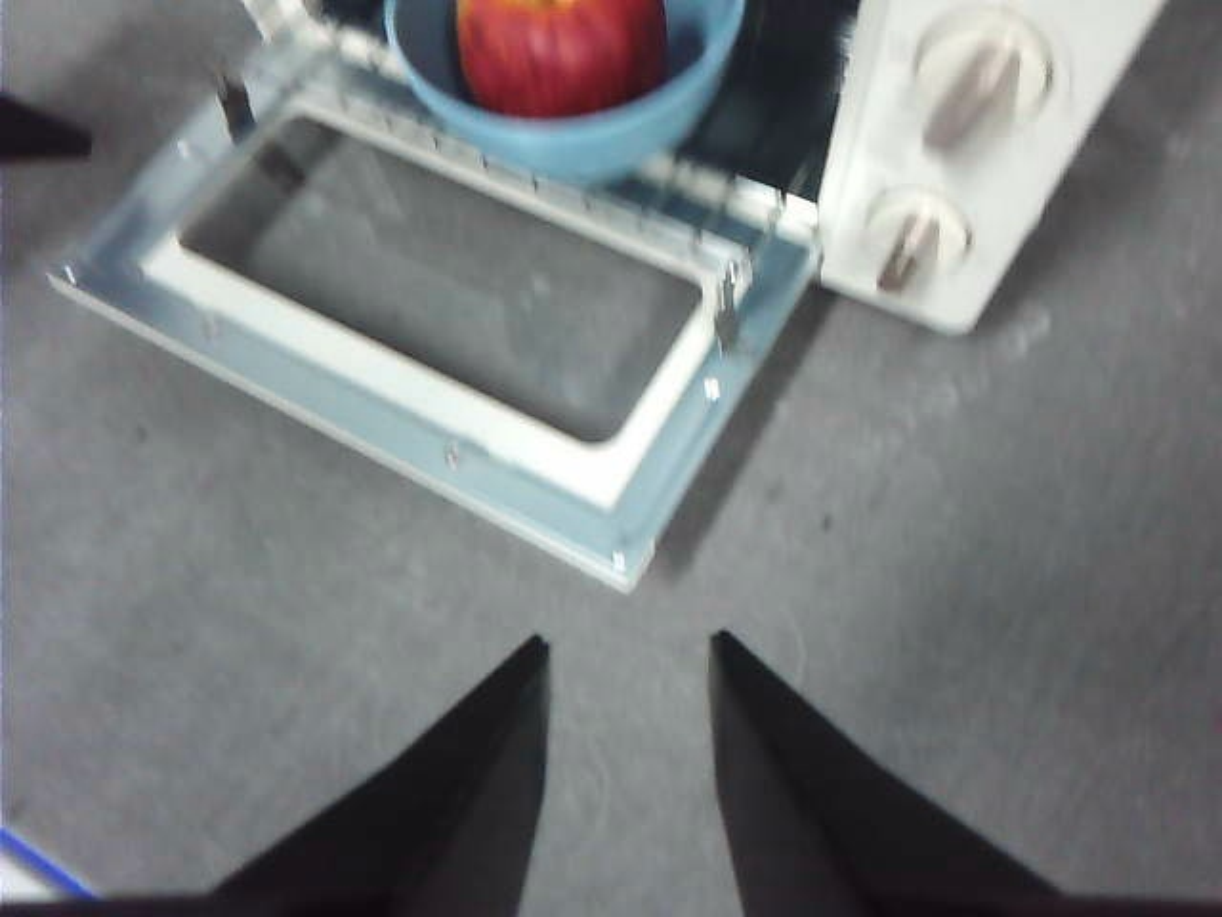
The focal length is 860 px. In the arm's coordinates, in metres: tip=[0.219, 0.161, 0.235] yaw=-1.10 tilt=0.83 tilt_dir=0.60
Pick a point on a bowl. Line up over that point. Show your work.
Bowl: pixel (638, 132)
Where the gripper would land: (698, 793)
Offset right in the image ~ -0.009 m
Offset up in the image ~ 0.189 m
Image right, in the arm's axes = (cos(yaw), sin(yaw)) = (cos(-1.10), sin(-1.10)) = (0.454, -0.891)
Image up, in the arm's axes = (-sin(yaw), cos(yaw)) = (0.891, 0.454)
Move = offset right * image right + offset up * image up = -0.009 * (0.454, -0.891) + 0.189 * (0.891, 0.454) = (0.164, 0.094) m
Goal = tip + move = (0.219, 0.161) + (0.164, 0.094) = (0.383, 0.255) m
Length of the move = sqrt(0.164**2 + 0.094**2) = 0.189 m
Already lined up (within 0.02 m)? 0.189 >= 0.02, so no
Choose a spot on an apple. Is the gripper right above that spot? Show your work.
Apple: pixel (558, 50)
Where the gripper would land: (698, 793)
Offset right in the image ~ -0.033 m
Offset up in the image ~ 0.207 m
Image right, in the arm's axes = (cos(yaw), sin(yaw)) = (cos(-1.10), sin(-1.10)) = (0.454, -0.891)
Image up, in the arm's axes = (-sin(yaw), cos(yaw)) = (0.891, 0.454)
Move = offset right * image right + offset up * image up = -0.033 * (0.454, -0.891) + 0.207 * (0.891, 0.454) = (0.169, 0.123) m
Goal = tip + move = (0.219, 0.161) + (0.169, 0.123) = (0.388, 0.284) m
Length of the move = sqrt(0.169**2 + 0.123**2) = 0.209 m
Lined up (within 0.02 m)? 0.209 >= 0.02, so no
